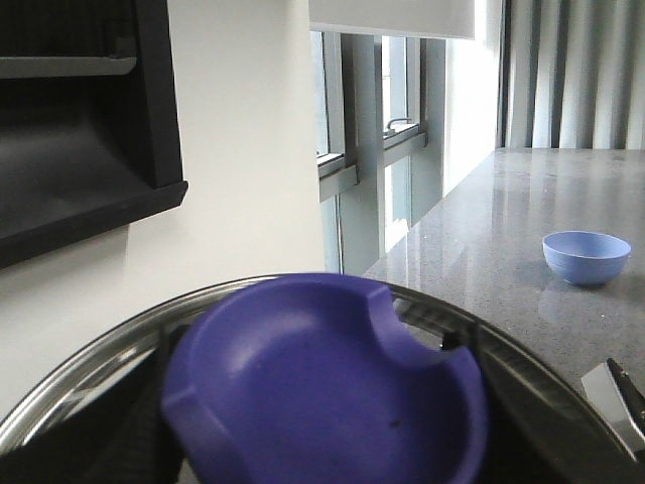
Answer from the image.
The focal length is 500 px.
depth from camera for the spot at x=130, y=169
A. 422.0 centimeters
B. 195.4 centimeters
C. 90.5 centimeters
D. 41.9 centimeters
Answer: D.
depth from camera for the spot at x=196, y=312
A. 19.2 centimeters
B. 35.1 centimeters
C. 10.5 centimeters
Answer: A.
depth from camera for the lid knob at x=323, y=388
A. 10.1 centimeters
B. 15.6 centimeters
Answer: A.
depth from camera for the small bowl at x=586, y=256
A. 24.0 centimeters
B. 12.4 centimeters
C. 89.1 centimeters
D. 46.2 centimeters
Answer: C.
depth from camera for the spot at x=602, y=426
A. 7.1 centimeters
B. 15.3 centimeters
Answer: B.
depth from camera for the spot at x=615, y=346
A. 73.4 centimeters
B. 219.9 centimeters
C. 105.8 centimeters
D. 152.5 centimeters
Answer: A.
